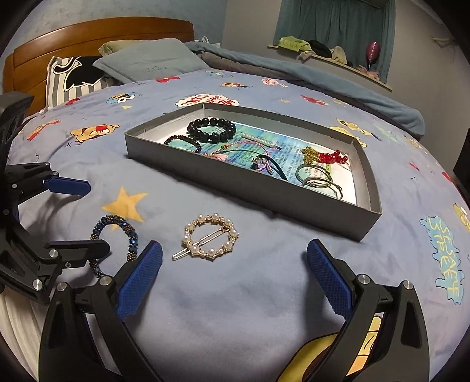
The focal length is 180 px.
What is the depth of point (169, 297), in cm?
9.6
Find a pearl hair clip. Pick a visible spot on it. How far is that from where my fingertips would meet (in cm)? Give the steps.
Where the fingertips would meet: pixel (234, 242), depth ~ 12.9 cm
Pearl hair clip: pixel (193, 248), depth ~ 11.8 cm
Forward = object depth - fingertip depth = 11.8 - 12.9 = -1.1 cm
Right of the fingertips ~ -2.8 cm
Down from the fingertips ~ 0.2 cm
Straight-line distance = sqrt(forward**2 + right**2 + down**2) = sqrt((-1.1)**2 + (-2.8)**2 + 0.2**2) = 3.0 cm
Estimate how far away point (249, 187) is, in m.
0.149
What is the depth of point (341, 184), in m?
0.191
